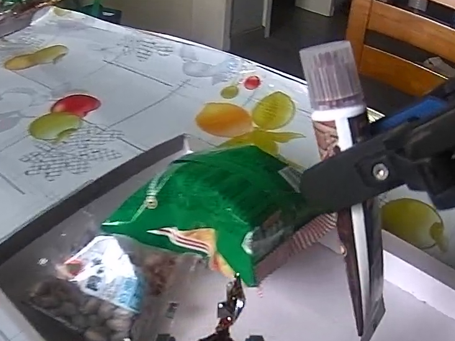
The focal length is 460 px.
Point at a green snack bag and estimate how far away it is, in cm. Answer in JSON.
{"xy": [230, 206], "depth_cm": 24.0}
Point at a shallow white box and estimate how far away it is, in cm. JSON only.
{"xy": [451, 332], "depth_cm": 27.2}
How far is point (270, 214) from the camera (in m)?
0.245
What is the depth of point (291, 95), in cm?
45.1
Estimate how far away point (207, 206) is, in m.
0.252
